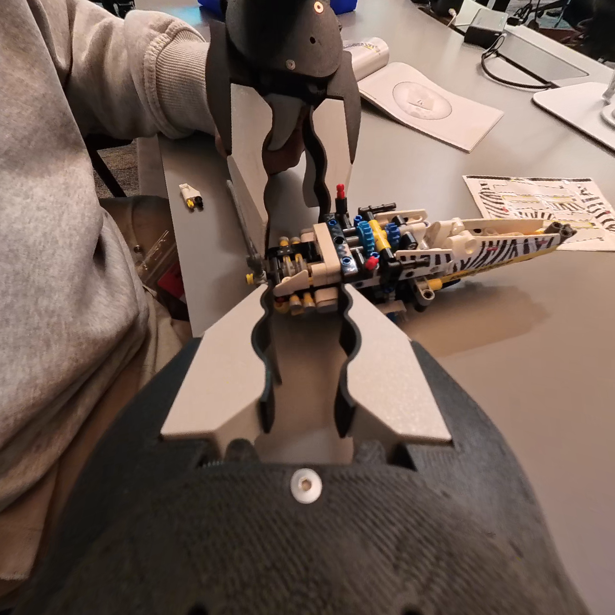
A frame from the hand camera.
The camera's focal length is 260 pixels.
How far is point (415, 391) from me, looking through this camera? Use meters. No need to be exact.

0.07 m

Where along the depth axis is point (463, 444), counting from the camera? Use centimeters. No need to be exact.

6 cm

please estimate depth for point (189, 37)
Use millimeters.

235 mm

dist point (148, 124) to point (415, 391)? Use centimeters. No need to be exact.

36 cm

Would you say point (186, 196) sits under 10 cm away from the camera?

nope

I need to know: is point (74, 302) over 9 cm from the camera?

yep

